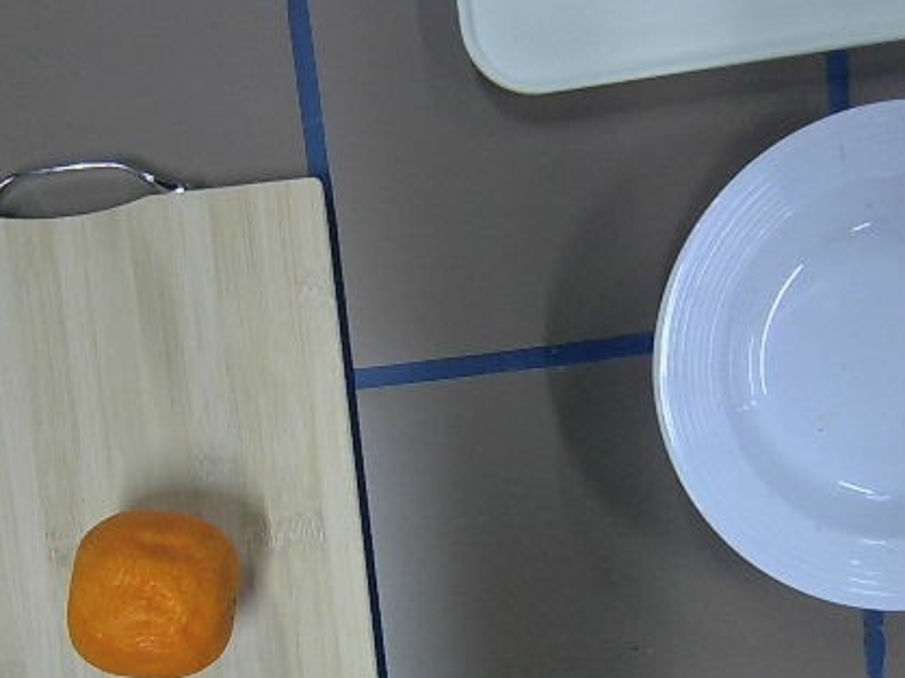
### Is there more horizontal room between the orange located at [156, 575] and the left edge of the photo than between it and the right edge?
No.

### Which way does the white round plate located at [854, 336] travel if it's shoved outward, away from the photo's middle, right or left?
Right.

